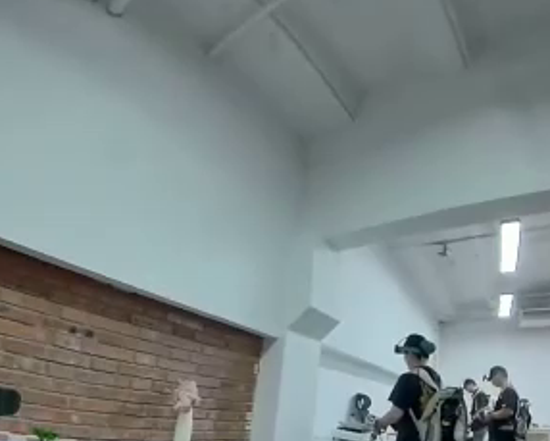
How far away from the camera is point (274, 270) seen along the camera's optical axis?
185.2 cm

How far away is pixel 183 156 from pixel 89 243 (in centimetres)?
70.0

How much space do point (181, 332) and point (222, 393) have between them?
0.445 meters

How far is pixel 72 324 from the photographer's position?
3.202ft

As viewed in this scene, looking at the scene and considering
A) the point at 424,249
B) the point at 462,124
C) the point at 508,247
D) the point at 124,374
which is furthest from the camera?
the point at 424,249

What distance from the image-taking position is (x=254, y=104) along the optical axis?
2.209 meters

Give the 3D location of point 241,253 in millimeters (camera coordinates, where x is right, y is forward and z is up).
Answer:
(-193, 1668, -182)

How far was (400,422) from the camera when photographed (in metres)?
1.429

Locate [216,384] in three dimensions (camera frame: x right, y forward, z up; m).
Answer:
(-0.329, 1.402, -0.888)

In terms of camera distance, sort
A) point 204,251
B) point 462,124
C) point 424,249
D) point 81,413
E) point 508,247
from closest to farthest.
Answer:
point 81,413
point 204,251
point 462,124
point 508,247
point 424,249

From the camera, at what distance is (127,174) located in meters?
1.261

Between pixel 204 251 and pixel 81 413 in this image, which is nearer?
pixel 81 413

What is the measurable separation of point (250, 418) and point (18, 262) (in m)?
1.513

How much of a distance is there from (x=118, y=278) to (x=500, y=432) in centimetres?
382.3

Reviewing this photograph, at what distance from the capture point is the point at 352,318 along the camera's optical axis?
2.524 metres

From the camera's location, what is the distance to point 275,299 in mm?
1793

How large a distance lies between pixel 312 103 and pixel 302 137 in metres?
0.362

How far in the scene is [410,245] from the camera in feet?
11.390

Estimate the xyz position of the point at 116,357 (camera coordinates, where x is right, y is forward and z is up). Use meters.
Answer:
(-0.703, 1.060, -0.558)

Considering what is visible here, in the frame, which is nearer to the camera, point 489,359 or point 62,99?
point 62,99

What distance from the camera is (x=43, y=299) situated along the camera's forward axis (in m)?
0.926

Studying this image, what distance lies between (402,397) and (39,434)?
1.852 m

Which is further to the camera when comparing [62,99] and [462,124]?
[462,124]
